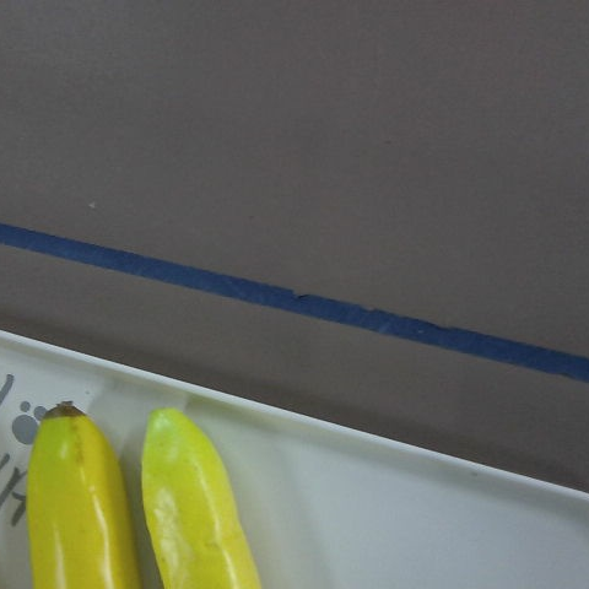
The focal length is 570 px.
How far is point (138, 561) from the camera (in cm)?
23.9
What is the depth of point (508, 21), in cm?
26.5
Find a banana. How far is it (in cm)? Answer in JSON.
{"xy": [200, 545], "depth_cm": 22.2}
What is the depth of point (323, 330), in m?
0.256
